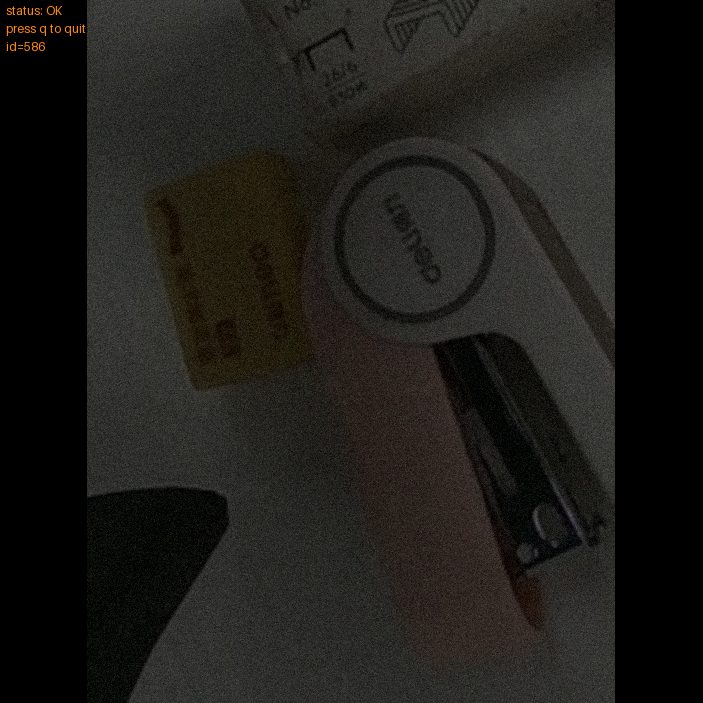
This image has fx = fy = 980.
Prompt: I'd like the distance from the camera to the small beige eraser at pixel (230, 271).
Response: 14.7 cm

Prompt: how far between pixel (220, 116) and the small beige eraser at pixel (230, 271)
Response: 2.9 cm

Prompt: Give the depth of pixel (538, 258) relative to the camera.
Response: 11.8 cm

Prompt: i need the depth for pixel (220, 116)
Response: 15.7 cm

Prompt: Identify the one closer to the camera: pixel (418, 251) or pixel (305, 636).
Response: Pixel (418, 251)

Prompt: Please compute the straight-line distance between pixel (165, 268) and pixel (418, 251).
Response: 4.7 cm

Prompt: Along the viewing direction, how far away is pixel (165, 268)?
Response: 15.0 cm

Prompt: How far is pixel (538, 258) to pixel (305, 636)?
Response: 7.4 cm

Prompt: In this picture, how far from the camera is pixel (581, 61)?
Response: 13.8 cm

